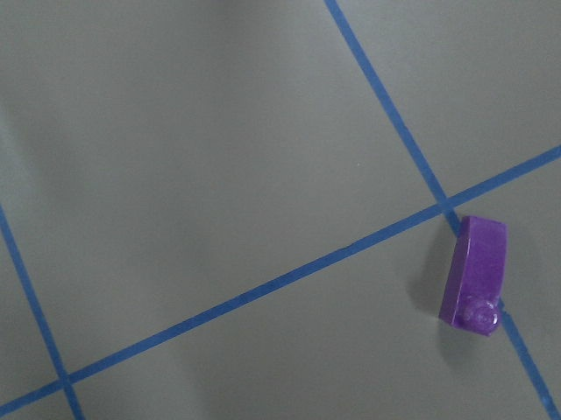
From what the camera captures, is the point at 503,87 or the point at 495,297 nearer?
the point at 495,297

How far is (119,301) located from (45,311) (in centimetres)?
7.9

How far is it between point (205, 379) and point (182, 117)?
0.25 metres

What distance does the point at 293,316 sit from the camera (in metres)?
0.38

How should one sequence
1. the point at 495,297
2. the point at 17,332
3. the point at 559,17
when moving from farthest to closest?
the point at 17,332 > the point at 559,17 > the point at 495,297

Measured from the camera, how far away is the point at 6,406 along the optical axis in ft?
1.32

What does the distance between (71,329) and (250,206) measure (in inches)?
8.44

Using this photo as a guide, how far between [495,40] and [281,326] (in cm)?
33.1

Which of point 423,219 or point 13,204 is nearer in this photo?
point 423,219

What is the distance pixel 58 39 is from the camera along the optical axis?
0.43m

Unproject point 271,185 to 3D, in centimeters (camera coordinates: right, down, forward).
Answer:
(-0.9, -2.6, 39.0)

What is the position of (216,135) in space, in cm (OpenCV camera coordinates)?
(-6.4, -7.6, 40.0)

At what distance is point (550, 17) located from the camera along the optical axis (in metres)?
0.37

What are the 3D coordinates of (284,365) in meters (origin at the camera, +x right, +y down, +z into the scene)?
(0.003, 0.141, 0.375)

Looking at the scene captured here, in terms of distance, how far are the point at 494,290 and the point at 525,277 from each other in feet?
0.13

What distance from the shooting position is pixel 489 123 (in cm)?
37.1

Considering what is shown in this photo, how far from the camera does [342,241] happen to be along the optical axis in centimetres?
37.8

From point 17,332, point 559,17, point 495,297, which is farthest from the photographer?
point 17,332

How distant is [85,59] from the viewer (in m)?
0.42

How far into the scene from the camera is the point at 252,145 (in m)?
0.40

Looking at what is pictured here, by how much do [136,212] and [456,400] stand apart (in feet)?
1.12

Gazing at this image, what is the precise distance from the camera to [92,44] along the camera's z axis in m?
0.42

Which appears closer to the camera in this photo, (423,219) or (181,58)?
(423,219)
